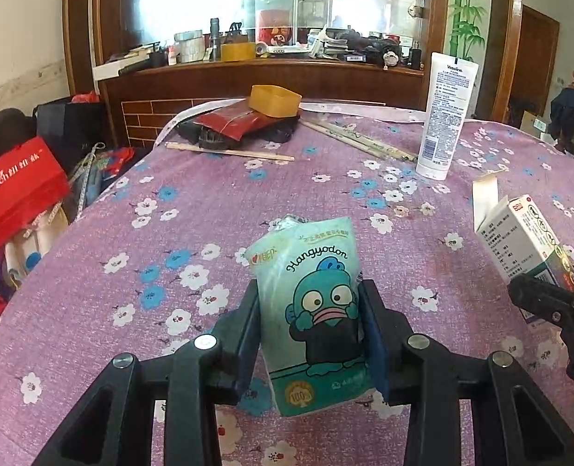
Q: If I'm looking through this camera, how far away is point [185, 72] in m?
A: 0.750
Q: Tell me how far into the scene point [532, 256] sits, measured from the camera. In m, please.
A: 0.107
Q: What depth would a depth sensor at the camera report for point [252, 142] in m?
A: 0.404
